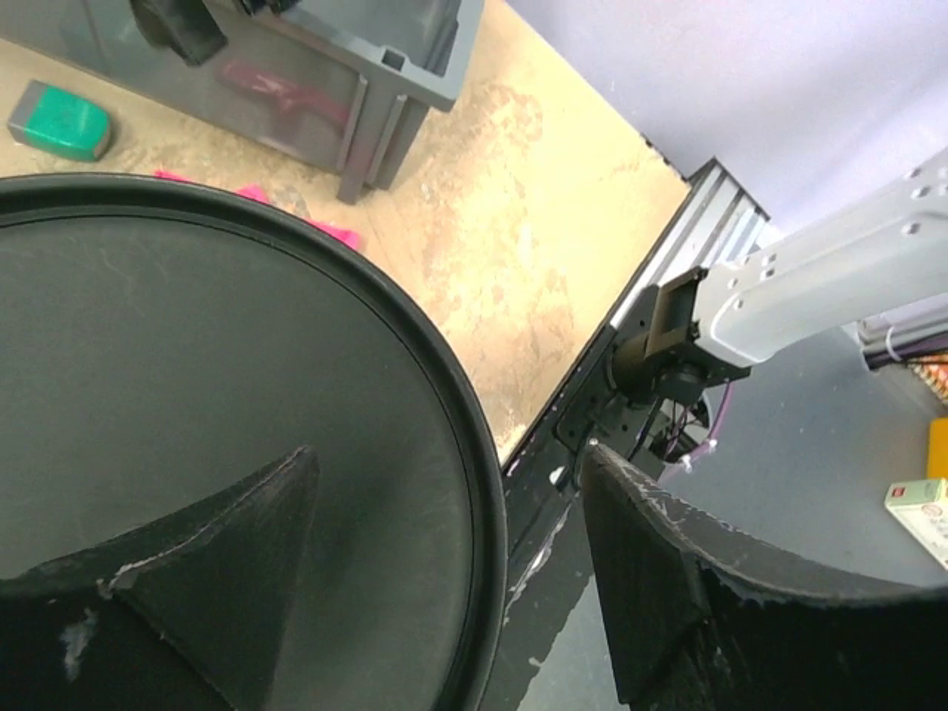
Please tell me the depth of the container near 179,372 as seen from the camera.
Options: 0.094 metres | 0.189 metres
0.189 metres
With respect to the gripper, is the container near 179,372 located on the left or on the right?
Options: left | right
left
